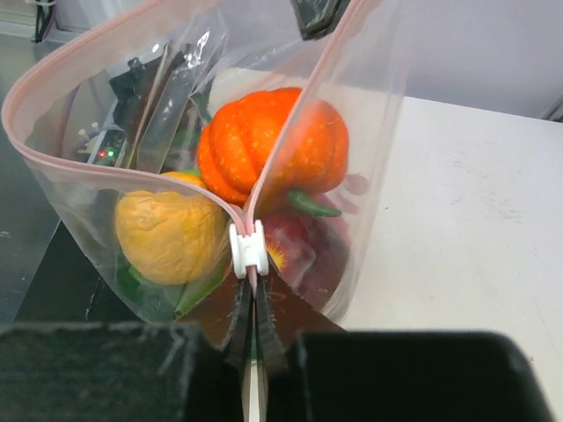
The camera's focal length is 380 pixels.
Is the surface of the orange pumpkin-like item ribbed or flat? Ribbed
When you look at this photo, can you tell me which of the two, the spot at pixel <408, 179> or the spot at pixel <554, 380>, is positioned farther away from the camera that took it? The spot at pixel <408, 179>.
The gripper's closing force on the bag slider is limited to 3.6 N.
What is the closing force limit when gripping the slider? 3.6 N
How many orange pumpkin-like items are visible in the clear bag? There is one orange pumpkin-like item.
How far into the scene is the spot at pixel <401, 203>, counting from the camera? Approximately 558 mm.
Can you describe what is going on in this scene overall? Dark gripper fingers are at the pink-edged opening of a clear zip bag, close to a white slider. The bag holds colourful produce-like items, including an orange pumpkin shape and a yellow rounded item. A white surface is visible to the right.
